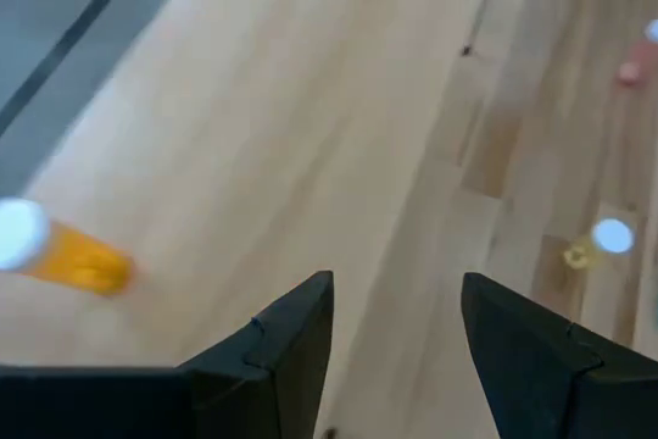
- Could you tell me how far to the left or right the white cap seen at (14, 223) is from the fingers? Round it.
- 5 inches left.
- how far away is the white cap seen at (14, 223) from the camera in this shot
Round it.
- 5 inches.
